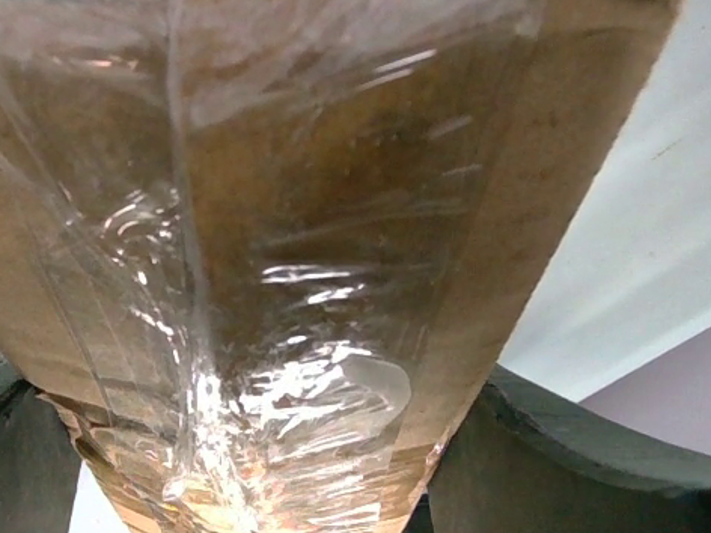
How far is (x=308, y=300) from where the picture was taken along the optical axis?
7.3 centimetres

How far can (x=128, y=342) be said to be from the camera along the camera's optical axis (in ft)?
0.255

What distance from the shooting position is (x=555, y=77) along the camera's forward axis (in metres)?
0.055

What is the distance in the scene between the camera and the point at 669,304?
1.940 ft

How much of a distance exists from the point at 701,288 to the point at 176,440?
1.899ft

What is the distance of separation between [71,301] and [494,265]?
0.159 ft

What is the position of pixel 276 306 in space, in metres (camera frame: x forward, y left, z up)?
(0.073, 0.009, -0.005)

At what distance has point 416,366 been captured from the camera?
0.291ft

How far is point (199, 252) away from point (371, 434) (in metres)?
0.049

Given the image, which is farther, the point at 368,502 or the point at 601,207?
the point at 601,207

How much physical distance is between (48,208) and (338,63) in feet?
0.105

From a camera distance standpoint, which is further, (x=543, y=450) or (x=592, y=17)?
(x=543, y=450)

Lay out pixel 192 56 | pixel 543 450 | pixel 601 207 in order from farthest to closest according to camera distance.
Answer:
pixel 601 207 > pixel 543 450 > pixel 192 56

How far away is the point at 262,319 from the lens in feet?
0.246

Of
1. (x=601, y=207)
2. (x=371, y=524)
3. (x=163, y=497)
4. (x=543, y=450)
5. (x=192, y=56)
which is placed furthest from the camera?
(x=601, y=207)

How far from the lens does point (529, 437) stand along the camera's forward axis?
8.7 centimetres

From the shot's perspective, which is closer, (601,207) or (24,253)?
(24,253)

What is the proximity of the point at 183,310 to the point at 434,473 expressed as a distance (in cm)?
7.7

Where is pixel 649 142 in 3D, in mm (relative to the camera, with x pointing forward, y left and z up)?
(387, -163, 70)

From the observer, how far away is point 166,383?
8.4cm

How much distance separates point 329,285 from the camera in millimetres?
72

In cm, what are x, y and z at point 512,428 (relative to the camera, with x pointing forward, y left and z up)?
(9.2, -2.1, -2.2)

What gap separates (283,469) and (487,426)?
0.033 m
